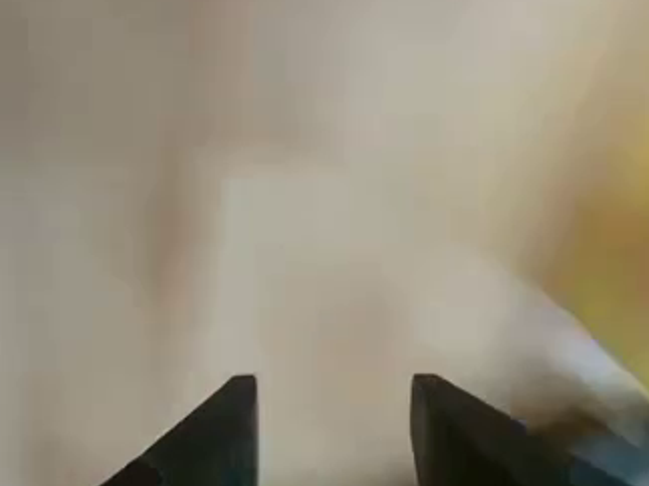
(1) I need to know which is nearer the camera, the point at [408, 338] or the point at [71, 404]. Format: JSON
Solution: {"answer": "point at [71, 404]"}
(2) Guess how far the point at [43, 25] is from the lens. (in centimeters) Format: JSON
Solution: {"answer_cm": 11.1}
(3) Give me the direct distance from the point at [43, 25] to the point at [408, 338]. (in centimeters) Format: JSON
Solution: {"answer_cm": 13.6}
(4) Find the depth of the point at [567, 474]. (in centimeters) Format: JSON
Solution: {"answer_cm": 7.1}
